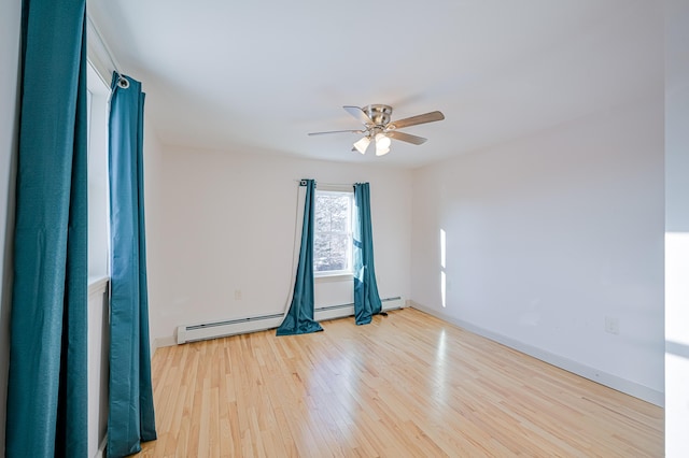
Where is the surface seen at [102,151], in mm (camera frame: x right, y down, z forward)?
(-1387, -448, 1685)

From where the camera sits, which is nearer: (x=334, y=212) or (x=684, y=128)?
(x=684, y=128)

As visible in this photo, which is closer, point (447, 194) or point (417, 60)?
point (417, 60)

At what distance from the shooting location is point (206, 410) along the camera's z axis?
2.13m

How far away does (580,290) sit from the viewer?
2.64 m

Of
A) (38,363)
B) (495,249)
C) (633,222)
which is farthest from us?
(495,249)

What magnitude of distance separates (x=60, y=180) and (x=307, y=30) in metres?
1.20

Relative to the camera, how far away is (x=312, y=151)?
11.8 ft

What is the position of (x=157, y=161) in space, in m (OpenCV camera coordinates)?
(-1.96, -0.71, 3.08)

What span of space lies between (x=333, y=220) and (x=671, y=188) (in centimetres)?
355

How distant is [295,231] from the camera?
156 inches

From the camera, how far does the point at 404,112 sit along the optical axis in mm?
2398

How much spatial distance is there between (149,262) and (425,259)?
11.7ft

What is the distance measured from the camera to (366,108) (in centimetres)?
225

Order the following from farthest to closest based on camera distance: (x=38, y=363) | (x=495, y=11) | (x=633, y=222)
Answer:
1. (x=633, y=222)
2. (x=495, y=11)
3. (x=38, y=363)

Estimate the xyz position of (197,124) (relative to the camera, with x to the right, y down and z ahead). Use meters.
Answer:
(-1.36, -0.97, 2.71)

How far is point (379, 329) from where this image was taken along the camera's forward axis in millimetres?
3826

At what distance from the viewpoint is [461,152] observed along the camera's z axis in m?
3.69

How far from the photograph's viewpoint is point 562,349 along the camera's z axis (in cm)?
277

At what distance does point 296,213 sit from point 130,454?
9.18 ft

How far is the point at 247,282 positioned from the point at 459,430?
275 centimetres

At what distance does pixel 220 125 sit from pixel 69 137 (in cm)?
186

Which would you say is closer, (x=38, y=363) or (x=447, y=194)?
(x=38, y=363)
